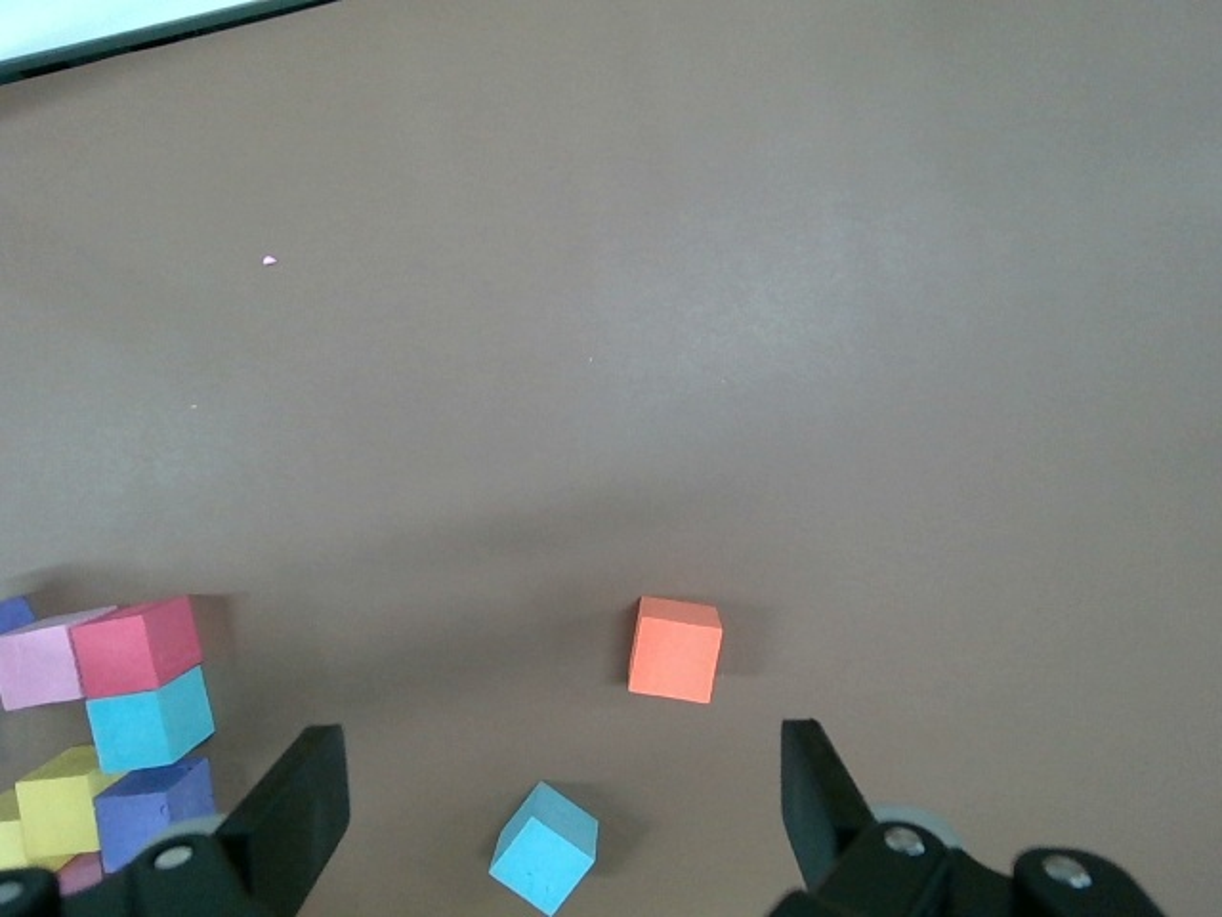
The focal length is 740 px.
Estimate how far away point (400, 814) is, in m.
0.632
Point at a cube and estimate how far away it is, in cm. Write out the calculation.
Location: (676, 644)
Edges: (669, 696), (683, 601)
Size in pixels = sqrt((683 - 669)^2 + (696 - 601)^2) = 96 px
Actual size ≈ 7.3 cm
Distance from the camera = focal length * actual size / size in pixels = 740 * 7.3 / 96 = 56.3 cm
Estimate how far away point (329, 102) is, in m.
0.582
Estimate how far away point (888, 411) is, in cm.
58.5
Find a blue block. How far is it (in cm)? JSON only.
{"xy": [545, 854], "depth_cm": 56.8}
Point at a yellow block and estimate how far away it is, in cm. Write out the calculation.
Location: (58, 793)
Edges: (63, 752), (80, 852)
Size in pixels = sqrt((80 - 63)^2 + (852 - 752)^2) = 101 px
Actual size ≈ 8.3 cm
Distance from the camera = focal length * actual size / size in pixels = 740 * 8.3 / 101 = 60.8 cm
